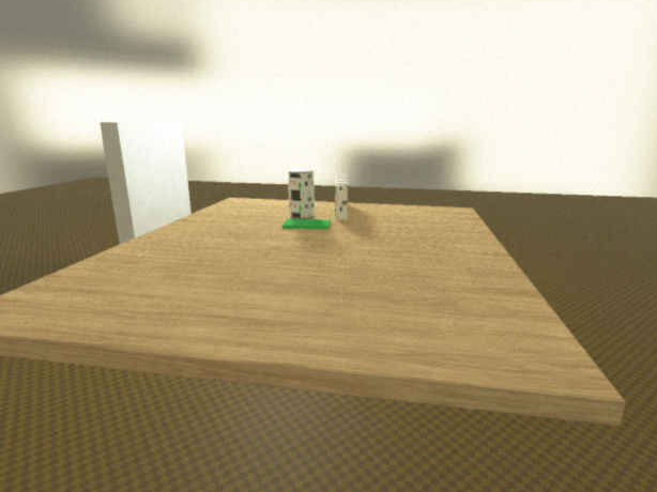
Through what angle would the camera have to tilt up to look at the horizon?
around 18°
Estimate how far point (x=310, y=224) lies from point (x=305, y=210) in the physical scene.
around 84 mm
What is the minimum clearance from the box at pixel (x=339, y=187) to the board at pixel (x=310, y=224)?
around 40 mm
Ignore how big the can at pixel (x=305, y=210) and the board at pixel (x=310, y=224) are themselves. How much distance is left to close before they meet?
around 29 mm
